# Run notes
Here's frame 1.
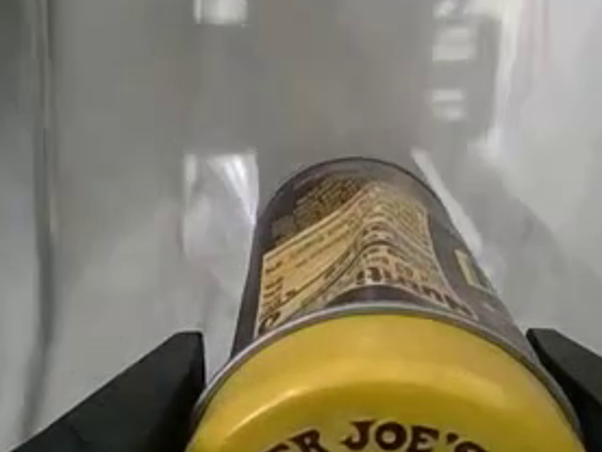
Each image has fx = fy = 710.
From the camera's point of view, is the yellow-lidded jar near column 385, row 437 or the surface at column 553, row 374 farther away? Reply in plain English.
Between the surface at column 553, row 374 and the yellow-lidded jar near column 385, row 437, the one lying at greater depth is the surface at column 553, row 374.
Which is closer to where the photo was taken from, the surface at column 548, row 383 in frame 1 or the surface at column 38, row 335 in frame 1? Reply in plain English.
Between the surface at column 548, row 383 in frame 1 and the surface at column 38, row 335 in frame 1, the one that comes first in depth is the surface at column 548, row 383 in frame 1.
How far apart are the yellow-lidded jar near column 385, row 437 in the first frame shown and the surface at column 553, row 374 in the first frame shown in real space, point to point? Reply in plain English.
Measured point to point, the yellow-lidded jar near column 385, row 437 in the first frame shown and the surface at column 553, row 374 in the first frame shown are 3.1 cm apart.
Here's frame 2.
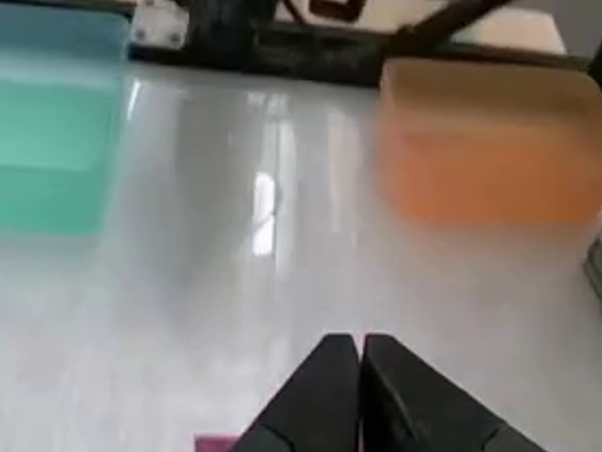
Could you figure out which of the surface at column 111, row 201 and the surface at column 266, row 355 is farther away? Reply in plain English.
Between the surface at column 111, row 201 and the surface at column 266, row 355, the one lying at greater depth is the surface at column 111, row 201.
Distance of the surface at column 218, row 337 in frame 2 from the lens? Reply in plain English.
The image puts the surface at column 218, row 337 in frame 2 at a depth of 45.6 cm.
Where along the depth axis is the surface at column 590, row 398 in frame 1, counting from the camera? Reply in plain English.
Looking through the camera, the surface at column 590, row 398 in frame 1 is about 8.0 cm away.
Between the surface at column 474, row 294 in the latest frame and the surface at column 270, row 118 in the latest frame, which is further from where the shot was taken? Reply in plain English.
As for the surface at column 270, row 118 in the latest frame and the surface at column 474, row 294 in the latest frame, the farther away is the surface at column 270, row 118 in the latest frame.
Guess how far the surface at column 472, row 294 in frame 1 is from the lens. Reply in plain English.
Looking through the camera, the surface at column 472, row 294 in frame 1 is about 9.1 cm away.
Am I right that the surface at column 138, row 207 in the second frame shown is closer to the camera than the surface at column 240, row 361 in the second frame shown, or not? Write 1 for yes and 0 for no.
0
